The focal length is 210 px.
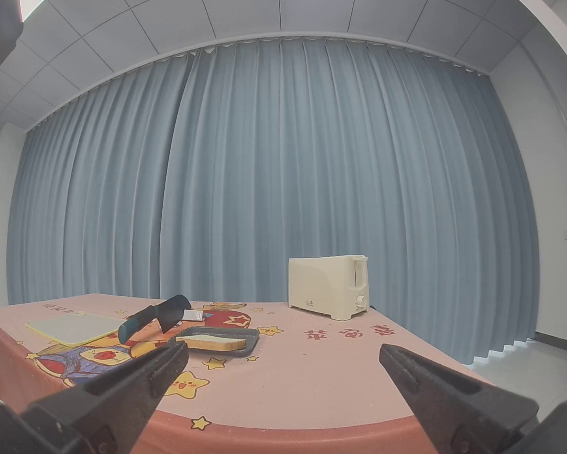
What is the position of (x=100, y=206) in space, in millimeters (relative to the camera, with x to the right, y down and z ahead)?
(-1461, -197, 1310)

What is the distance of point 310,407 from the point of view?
0.17 meters

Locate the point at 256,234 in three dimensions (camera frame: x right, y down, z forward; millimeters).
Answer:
(-161, 41, 1215)

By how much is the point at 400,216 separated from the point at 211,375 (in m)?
1.33

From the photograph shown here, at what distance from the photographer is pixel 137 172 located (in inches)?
51.61

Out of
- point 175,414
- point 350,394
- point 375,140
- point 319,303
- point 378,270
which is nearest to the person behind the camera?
point 175,414

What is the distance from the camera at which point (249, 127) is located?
4.401ft

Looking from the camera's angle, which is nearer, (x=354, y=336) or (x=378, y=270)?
(x=354, y=336)

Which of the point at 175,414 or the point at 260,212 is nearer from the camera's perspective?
the point at 175,414

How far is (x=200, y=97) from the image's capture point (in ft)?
4.66

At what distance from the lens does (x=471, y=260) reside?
1.11 m

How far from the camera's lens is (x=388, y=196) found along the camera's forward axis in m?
1.23

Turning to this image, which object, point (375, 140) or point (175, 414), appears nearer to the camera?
point (175, 414)

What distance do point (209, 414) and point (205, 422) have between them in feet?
0.04

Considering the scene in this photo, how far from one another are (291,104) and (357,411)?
1.62 meters

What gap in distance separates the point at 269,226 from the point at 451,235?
1228mm

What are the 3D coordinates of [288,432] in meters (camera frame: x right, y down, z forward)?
(0.004, 0.187, 0.133)

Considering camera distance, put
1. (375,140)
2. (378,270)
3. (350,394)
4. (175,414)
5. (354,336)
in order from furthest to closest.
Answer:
(375,140) > (378,270) > (354,336) > (350,394) > (175,414)

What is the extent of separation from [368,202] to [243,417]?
126.2cm

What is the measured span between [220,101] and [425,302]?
6.605 ft

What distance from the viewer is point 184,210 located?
50.43 inches

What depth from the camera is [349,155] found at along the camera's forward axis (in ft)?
4.19

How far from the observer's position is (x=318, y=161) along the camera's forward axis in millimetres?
1276
